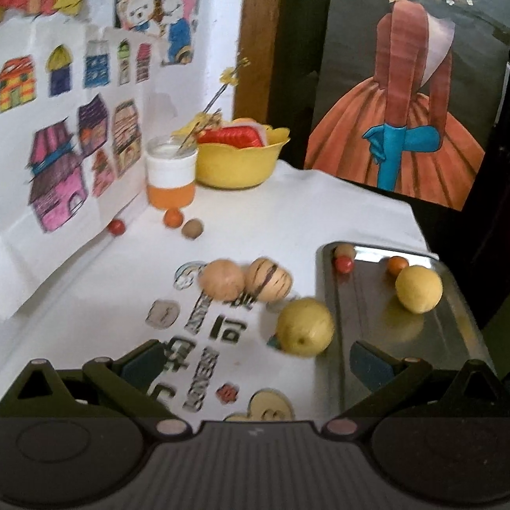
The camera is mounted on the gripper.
Operator: Which has the larger depth value, the red fruit at (344,264) or the brown ball at (268,282)?
Robot: red fruit
Operator: Camera distance of the orange ball at (172,218)? (in cm) Leave out the unit.
Robot: 40.5
Operator: Teleop here, how wide is the brown ball at (268,282) so I can set the jaws? (in cm) Leave out the unit.
Robot: 5.0
Operator: Depth of the orange-and-white cup from the viewer? (in cm) Leave out the unit.
Robot: 40.4
